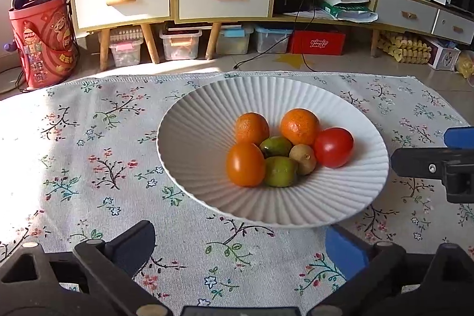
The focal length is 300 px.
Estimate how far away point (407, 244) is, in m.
0.233
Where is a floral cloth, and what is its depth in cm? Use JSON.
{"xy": [60, 166], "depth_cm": 26.4}
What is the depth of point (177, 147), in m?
0.258
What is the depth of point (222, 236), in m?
0.231
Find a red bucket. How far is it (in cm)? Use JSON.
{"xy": [42, 28], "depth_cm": 87.4}
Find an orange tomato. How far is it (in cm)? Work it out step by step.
Pixel: (245, 161)
Edges: (245, 142), (245, 186)
Size in the image = 186 - 142 = 44 px
Real size ~ 3.6 cm
Distance from the camera = focal length * real size / size in the image = 300 * 3.6 / 44 = 24.5 cm
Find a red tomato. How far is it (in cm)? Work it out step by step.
Pixel: (334, 143)
Edges: (326, 166), (339, 128)
Size in the image = sqrt((339 - 326)**2 + (166 - 128)**2) = 40 px
Real size ~ 3.6 cm
Distance from the camera = focal length * real size / size in the image = 300 * 3.6 / 40 = 27.0 cm
